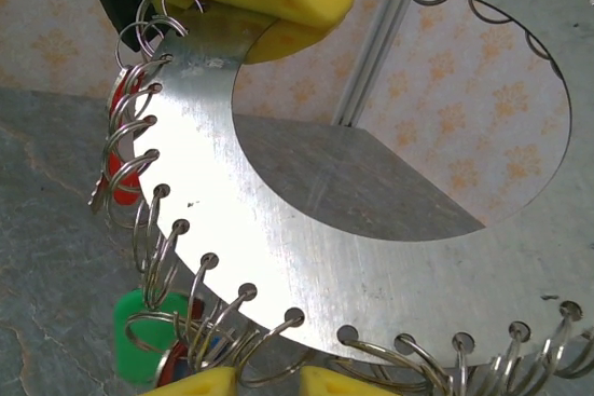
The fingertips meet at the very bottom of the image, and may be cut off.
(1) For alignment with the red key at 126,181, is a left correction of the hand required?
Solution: yes
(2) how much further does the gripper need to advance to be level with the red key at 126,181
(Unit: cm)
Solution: 4.0 cm
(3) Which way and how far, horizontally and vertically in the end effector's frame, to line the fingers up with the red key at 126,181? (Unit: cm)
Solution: 3.9 cm left and 3.4 cm up
